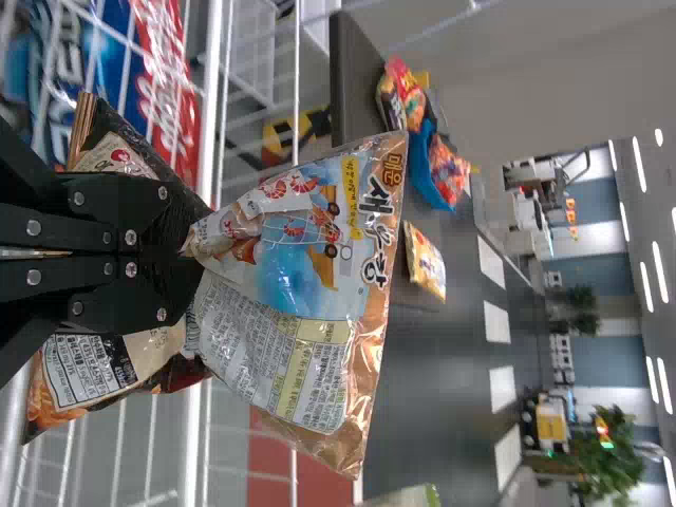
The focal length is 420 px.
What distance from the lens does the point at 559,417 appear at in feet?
21.609

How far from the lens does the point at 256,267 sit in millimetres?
150

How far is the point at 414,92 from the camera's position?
4.280 ft

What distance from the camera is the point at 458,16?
1.392 meters

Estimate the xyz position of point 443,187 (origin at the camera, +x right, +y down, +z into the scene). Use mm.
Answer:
(333, -212, 1381)

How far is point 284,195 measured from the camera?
153 millimetres

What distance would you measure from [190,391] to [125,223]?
220 mm

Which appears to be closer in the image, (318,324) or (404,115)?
(318,324)

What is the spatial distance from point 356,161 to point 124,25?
29.0 cm

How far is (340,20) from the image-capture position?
1.073 meters

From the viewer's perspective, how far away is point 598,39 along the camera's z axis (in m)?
1.290

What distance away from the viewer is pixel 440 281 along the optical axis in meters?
1.293

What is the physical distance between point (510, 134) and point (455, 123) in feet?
0.865

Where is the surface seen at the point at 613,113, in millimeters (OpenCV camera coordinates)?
(1061, -541, 1617)

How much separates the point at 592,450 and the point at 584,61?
23.254ft

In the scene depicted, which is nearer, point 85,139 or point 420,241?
point 85,139

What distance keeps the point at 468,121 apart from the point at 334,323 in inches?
67.97

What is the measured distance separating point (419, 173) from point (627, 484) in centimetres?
690.9

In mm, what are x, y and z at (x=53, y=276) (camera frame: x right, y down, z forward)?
(-72, 6, 102)

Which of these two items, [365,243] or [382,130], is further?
[382,130]

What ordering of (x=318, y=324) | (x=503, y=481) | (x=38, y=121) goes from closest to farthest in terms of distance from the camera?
(x=318, y=324) → (x=38, y=121) → (x=503, y=481)

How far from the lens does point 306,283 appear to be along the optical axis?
148 millimetres

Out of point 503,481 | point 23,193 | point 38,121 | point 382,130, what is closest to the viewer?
point 23,193
